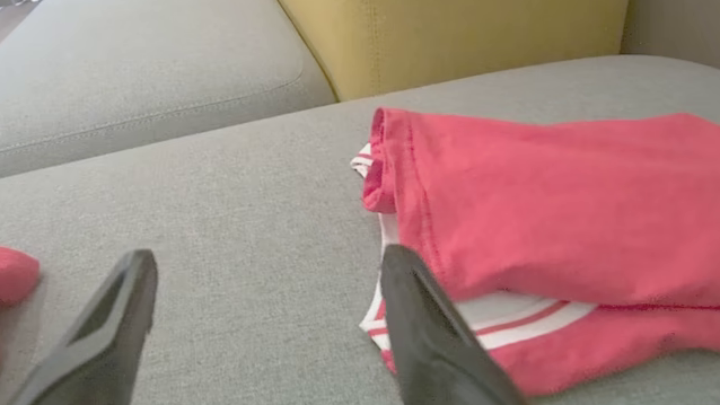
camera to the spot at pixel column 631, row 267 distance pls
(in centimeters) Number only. 25.0
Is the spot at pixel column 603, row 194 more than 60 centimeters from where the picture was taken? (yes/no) No.
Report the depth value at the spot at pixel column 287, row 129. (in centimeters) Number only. 46.0
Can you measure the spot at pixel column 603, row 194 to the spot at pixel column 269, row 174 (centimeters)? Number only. 20.2
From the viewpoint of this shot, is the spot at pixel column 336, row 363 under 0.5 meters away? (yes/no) Yes.
